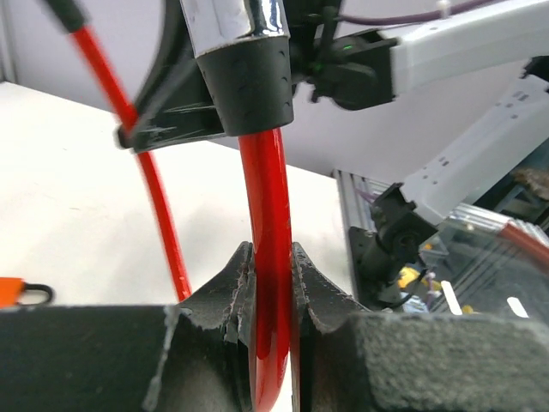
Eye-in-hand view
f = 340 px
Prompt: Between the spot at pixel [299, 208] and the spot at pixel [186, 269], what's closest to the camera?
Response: Looks like the spot at pixel [186, 269].

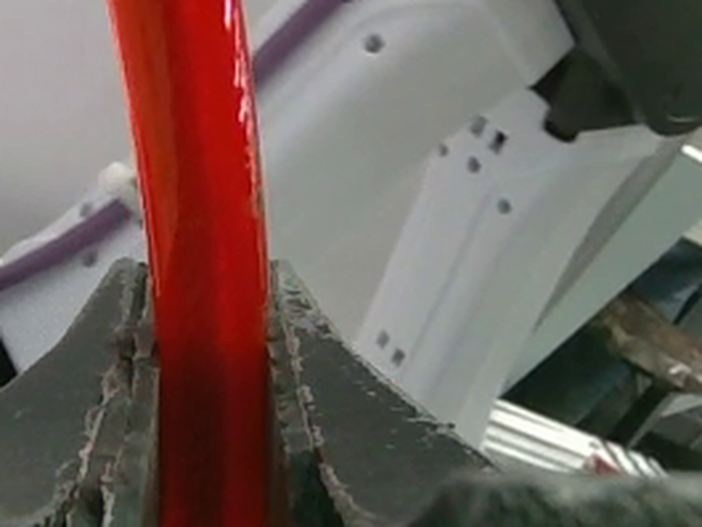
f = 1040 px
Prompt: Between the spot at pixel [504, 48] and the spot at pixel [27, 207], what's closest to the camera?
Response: Looks like the spot at pixel [504, 48].

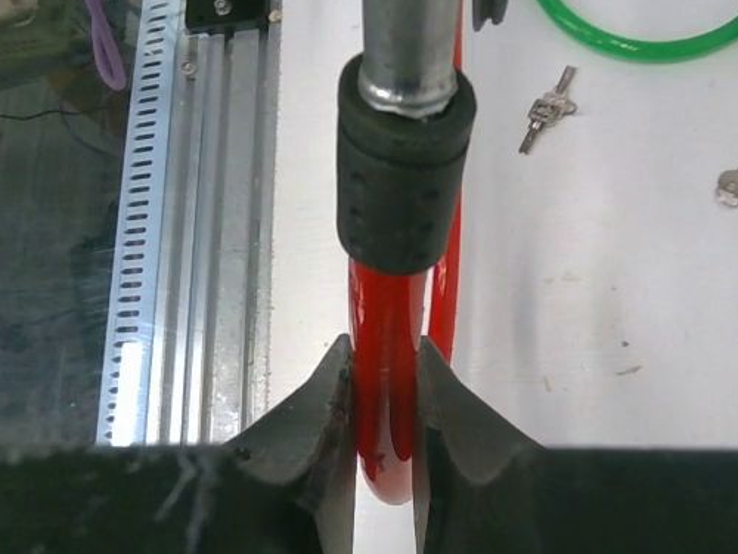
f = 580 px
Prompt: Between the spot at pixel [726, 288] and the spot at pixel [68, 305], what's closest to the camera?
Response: Looks like the spot at pixel [726, 288].

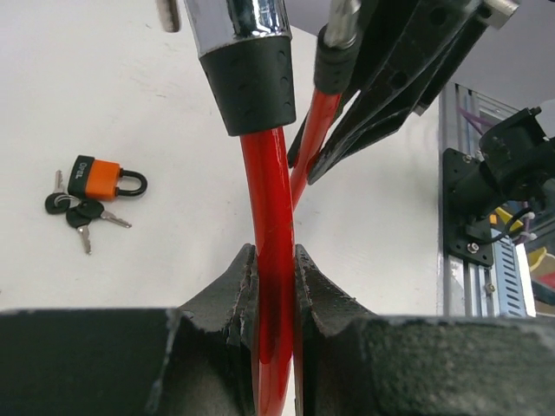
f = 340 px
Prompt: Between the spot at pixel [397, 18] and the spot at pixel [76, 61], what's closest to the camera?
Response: Looks like the spot at pixel [397, 18].

